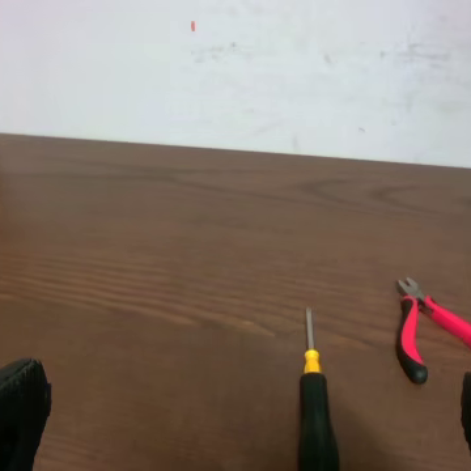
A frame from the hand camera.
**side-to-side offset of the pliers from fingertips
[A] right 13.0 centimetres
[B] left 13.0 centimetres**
[A] right 13.0 centimetres

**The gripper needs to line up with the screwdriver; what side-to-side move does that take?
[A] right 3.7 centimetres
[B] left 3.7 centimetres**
[A] right 3.7 centimetres

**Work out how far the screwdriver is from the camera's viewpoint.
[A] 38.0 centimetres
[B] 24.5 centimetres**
[B] 24.5 centimetres

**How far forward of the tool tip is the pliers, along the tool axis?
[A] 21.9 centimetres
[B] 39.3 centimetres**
[A] 21.9 centimetres

